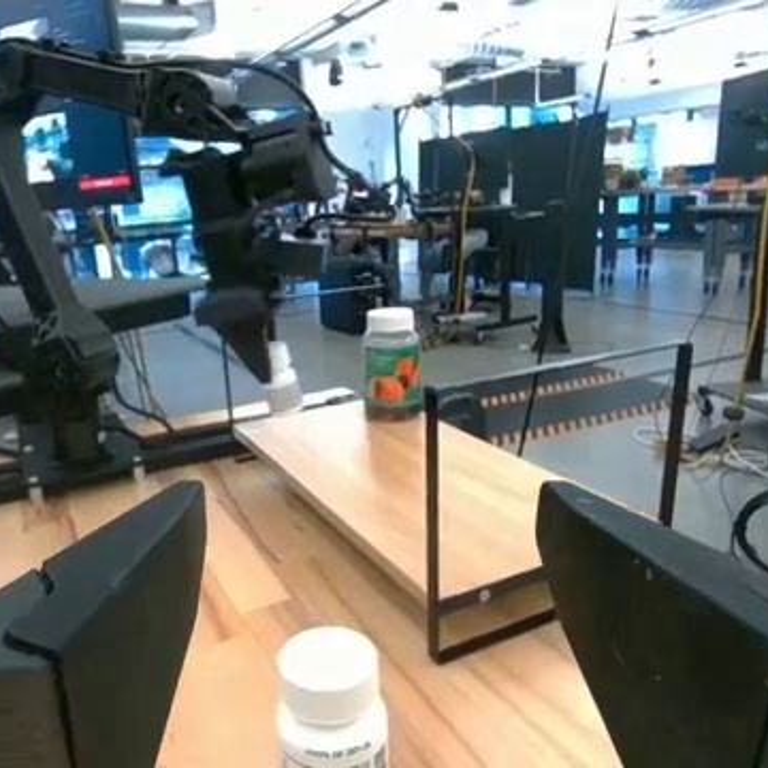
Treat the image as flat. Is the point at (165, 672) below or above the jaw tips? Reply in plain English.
The point at (165, 672) appears below the jaw tips in the image.
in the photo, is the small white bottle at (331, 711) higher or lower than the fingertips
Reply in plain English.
The small white bottle at (331, 711) is lower in the photo.
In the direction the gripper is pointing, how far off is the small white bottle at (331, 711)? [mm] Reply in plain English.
The small white bottle at (331, 711) is 121mm ahead.
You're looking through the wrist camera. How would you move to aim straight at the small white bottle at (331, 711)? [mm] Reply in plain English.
4mm left and 167mm down in the gripper frame.
